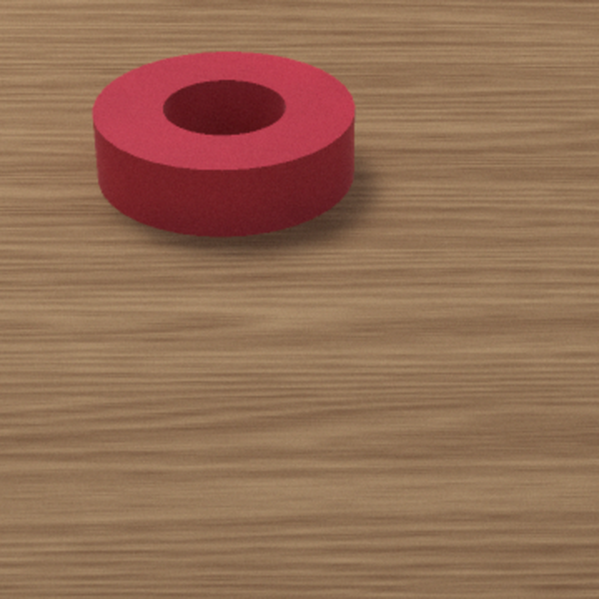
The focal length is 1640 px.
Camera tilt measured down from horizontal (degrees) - 33°
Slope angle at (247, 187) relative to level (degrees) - 90°
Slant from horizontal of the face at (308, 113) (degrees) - 0°
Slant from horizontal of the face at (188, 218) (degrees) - 90°
